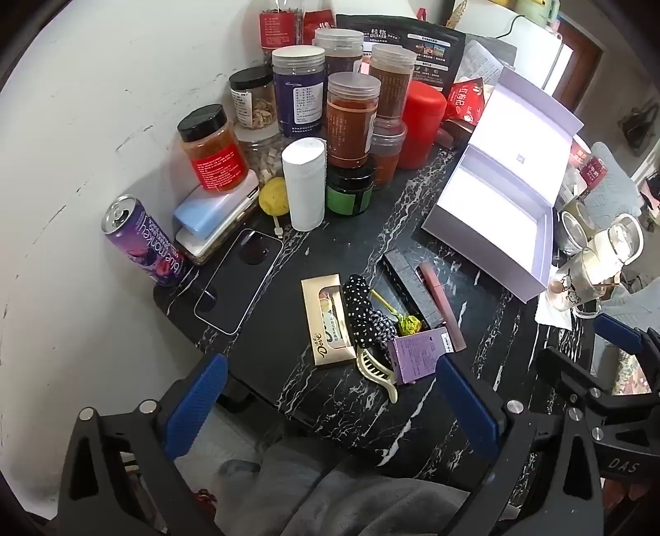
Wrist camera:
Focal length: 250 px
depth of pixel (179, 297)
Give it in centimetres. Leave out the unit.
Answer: 30.8
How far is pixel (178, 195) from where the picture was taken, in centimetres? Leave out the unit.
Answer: 29.2
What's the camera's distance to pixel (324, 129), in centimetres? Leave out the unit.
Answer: 28.4
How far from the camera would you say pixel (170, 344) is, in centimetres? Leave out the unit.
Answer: 42.5
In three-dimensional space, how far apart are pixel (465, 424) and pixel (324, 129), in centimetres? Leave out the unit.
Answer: 32.8
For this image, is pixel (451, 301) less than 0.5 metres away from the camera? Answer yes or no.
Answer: yes
